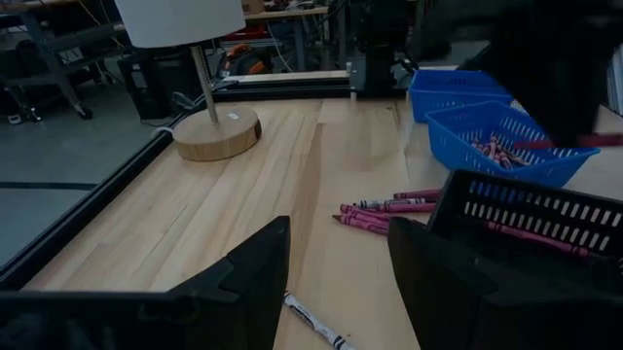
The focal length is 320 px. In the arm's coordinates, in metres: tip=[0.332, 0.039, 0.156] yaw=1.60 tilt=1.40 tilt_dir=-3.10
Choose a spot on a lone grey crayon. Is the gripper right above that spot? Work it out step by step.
Lone grey crayon: pixel (313, 321)
Where the gripper would land: below the image
Gap right in the image ≈ -0.024 m
Gap up in the image ≈ 0.073 m
Image right, in the arm's axes = (cos(yaw), sin(yaw)) = (cos(1.60), sin(1.60)) = (-0.029, 1.000)
Image up, in the arm's axes = (-sin(yaw), cos(yaw)) = (-1.000, -0.029)
Move = gap right × image right + gap up × image up = -0.024 × (-0.029, 1.000) + 0.073 × (-1.000, -0.029) = (-0.072, -0.026) m
Goal = tip + move = (0.332, 0.039) + (-0.072, -0.026) = (0.260, 0.013) m
Length of the move = √((-0.072)² + (-0.026)²) = 0.077 m
Lined up (within 0.02 m)? 0.077 ≥ 0.02, so no
